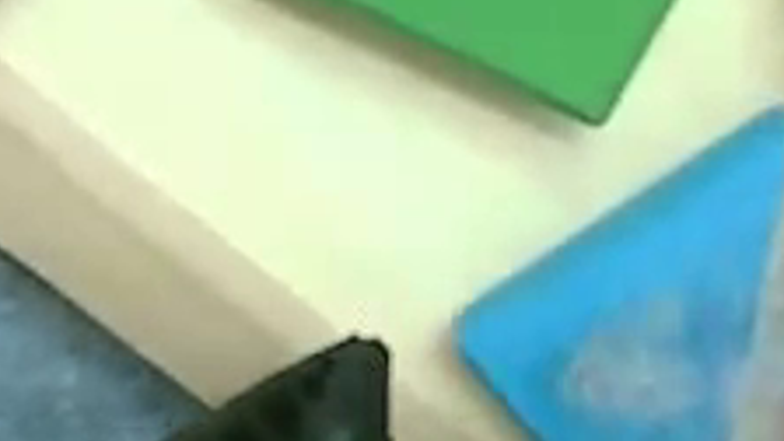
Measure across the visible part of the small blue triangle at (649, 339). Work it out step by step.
Real span ≈ 2.3 cm
Edge pixels: (482, 301), (745, 361)
Span in pixels = √((745 − 482)² + (361 − 301)²) = 270 px
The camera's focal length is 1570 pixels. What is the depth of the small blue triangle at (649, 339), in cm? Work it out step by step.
Distance = focal length × real span ÷ span in pixels = 1570 × 2.3 ÷ 270 = 13.4 cm
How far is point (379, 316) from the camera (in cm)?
14.2
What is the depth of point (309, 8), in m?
0.132
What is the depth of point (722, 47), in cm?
13.2
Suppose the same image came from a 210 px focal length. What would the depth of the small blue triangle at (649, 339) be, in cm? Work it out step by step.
Distance = focal length × real span ÷ span in pixels = 210 × 2.3 ÷ 270 = 1.8 cm
